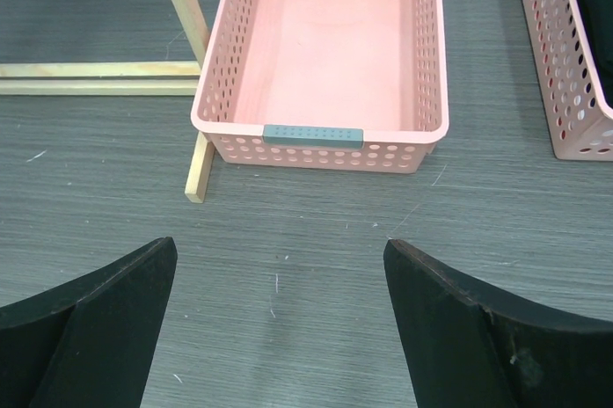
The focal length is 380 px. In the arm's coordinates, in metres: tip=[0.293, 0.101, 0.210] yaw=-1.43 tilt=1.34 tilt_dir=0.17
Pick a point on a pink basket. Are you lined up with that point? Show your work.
Pink basket: at (321, 91)
Spot straight below the gripper: (308, 324)
Gap right in the picture ≈ 0.022 m
Gap up in the picture ≈ 0.242 m
Picture right, in the arm's axes = (cos(yaw), sin(yaw)) = (cos(-1.43), sin(-1.43)) = (0.140, -0.990)
Picture up, in the arm's axes = (-sin(yaw), cos(yaw)) = (0.990, 0.140)
Move = gap right * picture right + gap up * picture up = 0.022 * (0.140, -0.990) + 0.242 * (0.990, 0.140) = (0.243, 0.012) m
Target = tip + move = (0.293, 0.101) + (0.243, 0.012) = (0.536, 0.113) m
Distance to move = sqrt(0.243^2 + 0.012^2) = 0.243 m
Lined up (within 0.02 m)? 0.243 >= 0.02, so no
